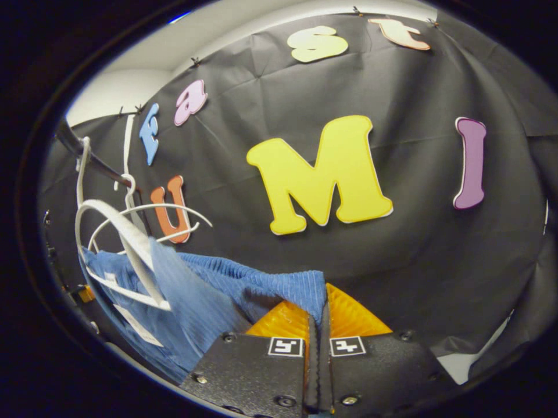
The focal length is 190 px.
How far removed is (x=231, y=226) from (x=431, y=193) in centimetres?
59.6

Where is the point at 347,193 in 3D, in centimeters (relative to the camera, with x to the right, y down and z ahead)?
(16.4, -4.3, 42.4)

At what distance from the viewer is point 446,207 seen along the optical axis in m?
0.335

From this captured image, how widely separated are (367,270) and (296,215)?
261mm

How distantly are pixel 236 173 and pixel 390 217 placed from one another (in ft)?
1.497

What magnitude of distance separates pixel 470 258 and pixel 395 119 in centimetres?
53.9

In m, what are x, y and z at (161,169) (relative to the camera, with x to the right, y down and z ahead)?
(-0.549, -0.202, 0.708)

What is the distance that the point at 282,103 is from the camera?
47.8 centimetres

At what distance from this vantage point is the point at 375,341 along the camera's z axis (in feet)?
0.172

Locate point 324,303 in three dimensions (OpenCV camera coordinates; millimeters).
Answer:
(27, 71, 106)

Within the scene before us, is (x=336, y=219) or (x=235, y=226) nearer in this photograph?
(x=336, y=219)

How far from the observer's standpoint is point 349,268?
46.0cm

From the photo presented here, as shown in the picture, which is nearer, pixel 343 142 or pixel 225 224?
pixel 343 142

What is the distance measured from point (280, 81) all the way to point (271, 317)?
0.663m

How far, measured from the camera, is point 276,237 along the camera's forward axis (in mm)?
530

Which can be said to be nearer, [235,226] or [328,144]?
[328,144]

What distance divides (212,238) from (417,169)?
2.243 feet

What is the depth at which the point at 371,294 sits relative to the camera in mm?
455

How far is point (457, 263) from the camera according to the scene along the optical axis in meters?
0.345

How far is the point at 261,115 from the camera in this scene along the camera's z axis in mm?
506

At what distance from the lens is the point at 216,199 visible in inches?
23.55
